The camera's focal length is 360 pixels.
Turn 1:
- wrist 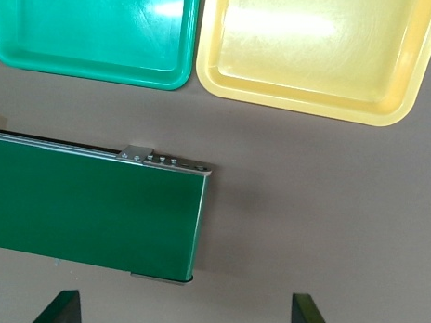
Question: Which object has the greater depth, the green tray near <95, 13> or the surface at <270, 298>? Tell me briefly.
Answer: The surface at <270, 298> is farther.

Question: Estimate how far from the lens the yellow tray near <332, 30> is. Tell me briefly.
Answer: That's 0.437 meters.

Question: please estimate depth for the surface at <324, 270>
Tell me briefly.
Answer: The surface at <324, 270> sits about 0.527 meters away.

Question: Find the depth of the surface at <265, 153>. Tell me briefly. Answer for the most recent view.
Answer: Looks like 0.485 meters.

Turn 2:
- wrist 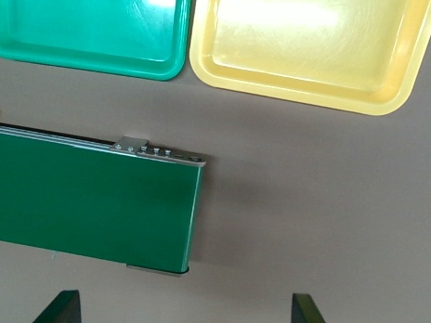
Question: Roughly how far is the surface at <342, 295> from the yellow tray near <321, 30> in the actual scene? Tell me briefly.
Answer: That's roughly 0.381 meters.

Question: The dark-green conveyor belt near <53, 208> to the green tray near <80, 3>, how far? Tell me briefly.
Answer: It comes to 0.258 meters.

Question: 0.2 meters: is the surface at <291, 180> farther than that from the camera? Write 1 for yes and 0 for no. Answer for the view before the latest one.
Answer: 1

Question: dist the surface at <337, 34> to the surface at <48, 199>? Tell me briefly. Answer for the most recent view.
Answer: They're about 0.409 meters apart.

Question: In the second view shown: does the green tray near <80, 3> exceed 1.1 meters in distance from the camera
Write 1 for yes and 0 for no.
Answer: 0

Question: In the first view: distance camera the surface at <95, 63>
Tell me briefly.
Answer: That's 0.461 meters.

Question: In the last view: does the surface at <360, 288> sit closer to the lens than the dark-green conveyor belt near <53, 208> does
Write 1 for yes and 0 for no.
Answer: 0

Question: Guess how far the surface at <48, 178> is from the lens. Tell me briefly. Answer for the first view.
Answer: 0.440 meters.

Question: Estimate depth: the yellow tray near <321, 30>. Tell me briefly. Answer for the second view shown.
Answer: Roughly 0.434 meters from the viewpoint.

